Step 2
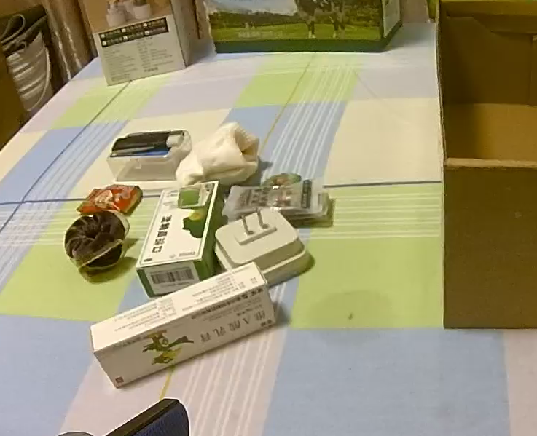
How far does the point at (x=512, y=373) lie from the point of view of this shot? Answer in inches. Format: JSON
{"estimate_in": 11.9}
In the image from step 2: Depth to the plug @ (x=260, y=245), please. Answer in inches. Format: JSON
{"estimate_in": 16.1}
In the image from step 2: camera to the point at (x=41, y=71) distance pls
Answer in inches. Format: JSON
{"estimate_in": 64.8}
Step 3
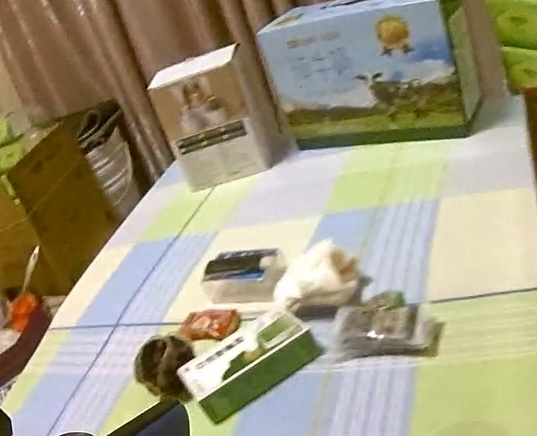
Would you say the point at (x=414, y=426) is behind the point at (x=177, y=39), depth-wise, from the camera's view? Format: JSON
{"estimate": false}
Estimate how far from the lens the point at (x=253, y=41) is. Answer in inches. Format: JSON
{"estimate_in": 64.8}
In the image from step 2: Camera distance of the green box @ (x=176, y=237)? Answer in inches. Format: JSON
{"estimate_in": 17.1}
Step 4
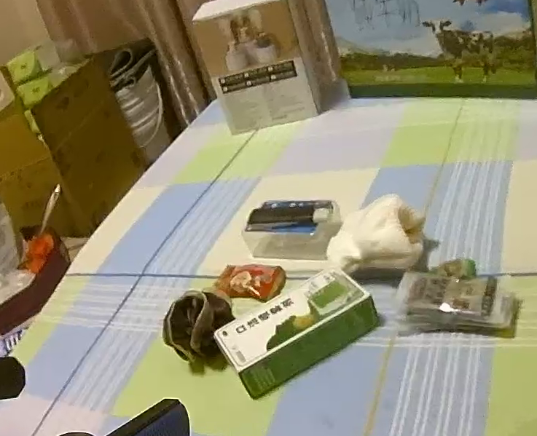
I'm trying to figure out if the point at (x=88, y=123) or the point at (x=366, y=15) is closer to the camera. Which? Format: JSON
{"estimate": "point at (x=366, y=15)"}
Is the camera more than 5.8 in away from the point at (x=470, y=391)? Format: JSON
{"estimate": true}
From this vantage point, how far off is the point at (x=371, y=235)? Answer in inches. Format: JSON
{"estimate_in": 16.5}
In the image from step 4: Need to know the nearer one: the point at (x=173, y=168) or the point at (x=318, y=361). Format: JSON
{"estimate": "point at (x=318, y=361)"}
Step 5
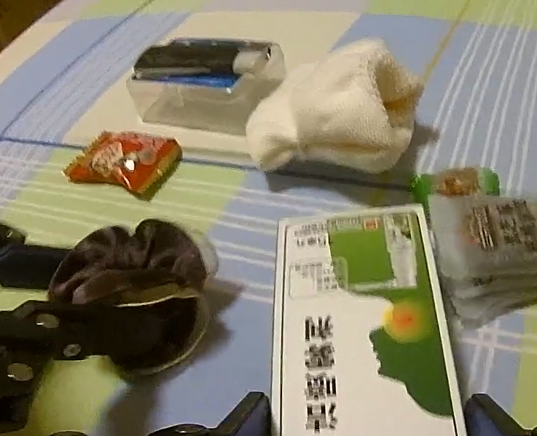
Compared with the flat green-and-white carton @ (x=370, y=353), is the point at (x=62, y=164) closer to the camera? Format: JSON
{"estimate": false}
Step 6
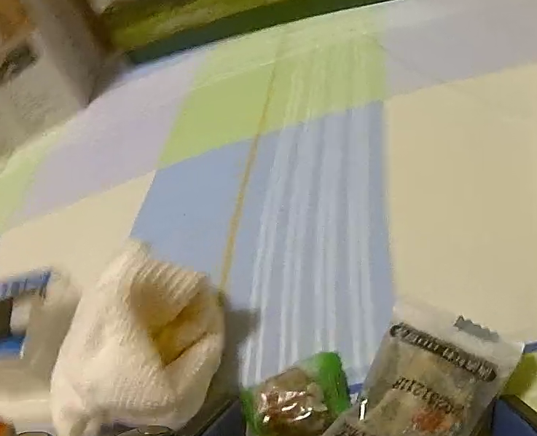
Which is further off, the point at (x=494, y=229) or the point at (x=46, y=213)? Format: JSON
{"estimate": "point at (x=46, y=213)"}
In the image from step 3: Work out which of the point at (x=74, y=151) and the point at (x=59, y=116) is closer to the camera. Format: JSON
{"estimate": "point at (x=74, y=151)"}
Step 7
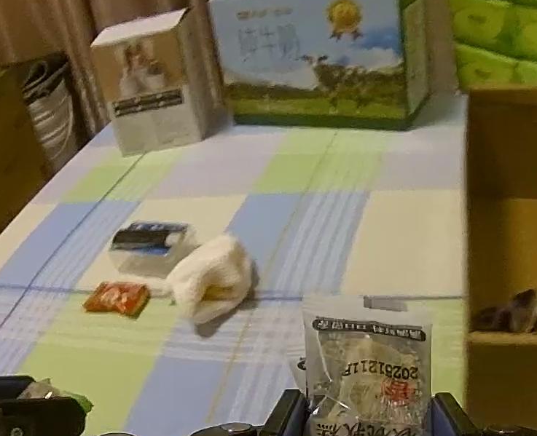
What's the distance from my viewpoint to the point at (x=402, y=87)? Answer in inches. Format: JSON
{"estimate_in": 26.3}
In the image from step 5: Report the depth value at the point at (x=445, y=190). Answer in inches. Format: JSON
{"estimate_in": 8.7}
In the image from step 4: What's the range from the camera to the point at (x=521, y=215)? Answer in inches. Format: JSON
{"estimate_in": 17.7}
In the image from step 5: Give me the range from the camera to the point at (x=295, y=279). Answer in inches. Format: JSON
{"estimate_in": 6.5}
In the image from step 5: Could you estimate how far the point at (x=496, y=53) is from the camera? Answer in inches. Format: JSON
{"estimate_in": 12.2}
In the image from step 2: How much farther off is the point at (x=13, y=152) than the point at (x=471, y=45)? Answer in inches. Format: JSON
{"estimate_in": 7.8}
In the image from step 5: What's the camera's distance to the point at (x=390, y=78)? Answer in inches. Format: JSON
{"estimate_in": 9.2}
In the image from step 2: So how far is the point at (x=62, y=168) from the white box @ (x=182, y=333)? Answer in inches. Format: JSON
{"estimate_in": 14.9}
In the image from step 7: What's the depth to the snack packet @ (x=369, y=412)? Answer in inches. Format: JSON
{"estimate_in": 5.0}
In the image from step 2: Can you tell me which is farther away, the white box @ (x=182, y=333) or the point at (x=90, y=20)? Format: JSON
{"estimate": "point at (x=90, y=20)"}
